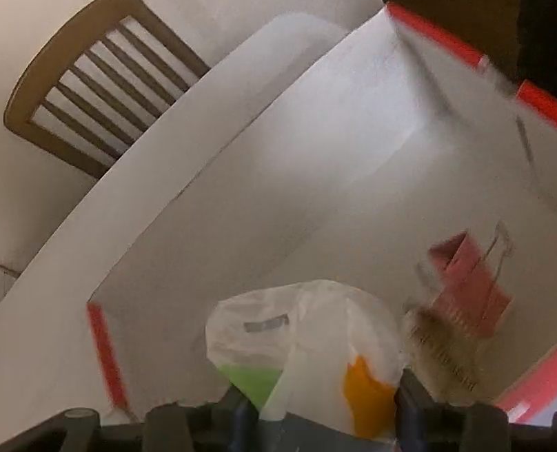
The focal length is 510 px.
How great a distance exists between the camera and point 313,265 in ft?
1.180

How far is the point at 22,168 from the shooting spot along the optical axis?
3.933 ft

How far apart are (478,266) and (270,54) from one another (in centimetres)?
34.5

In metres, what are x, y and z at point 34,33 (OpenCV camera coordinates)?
(-0.557, -0.438, 1.009)

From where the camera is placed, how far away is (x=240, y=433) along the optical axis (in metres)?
0.101

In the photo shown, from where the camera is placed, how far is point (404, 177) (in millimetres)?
346

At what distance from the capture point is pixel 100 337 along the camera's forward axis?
0.311 metres

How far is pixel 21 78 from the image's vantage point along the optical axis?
103.5 cm

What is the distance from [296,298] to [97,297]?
0.781ft

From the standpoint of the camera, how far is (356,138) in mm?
336

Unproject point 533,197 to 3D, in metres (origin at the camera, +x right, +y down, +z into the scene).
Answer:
(0.153, -0.019, 0.283)

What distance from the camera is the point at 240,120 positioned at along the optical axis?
49.2cm

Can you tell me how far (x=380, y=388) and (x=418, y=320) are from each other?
150 millimetres

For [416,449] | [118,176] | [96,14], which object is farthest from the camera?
[96,14]

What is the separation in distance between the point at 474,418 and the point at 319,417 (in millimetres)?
38

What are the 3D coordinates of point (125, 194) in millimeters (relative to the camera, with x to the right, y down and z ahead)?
(-173, -37, 560)

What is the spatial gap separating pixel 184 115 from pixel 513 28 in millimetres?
1117

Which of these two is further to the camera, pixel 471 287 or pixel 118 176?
pixel 118 176

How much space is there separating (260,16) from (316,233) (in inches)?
39.47

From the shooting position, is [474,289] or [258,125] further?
[258,125]

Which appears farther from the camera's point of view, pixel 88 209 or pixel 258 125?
pixel 88 209

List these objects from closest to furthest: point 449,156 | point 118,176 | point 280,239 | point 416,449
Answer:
point 416,449
point 449,156
point 280,239
point 118,176

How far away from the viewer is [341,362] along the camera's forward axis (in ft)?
0.374
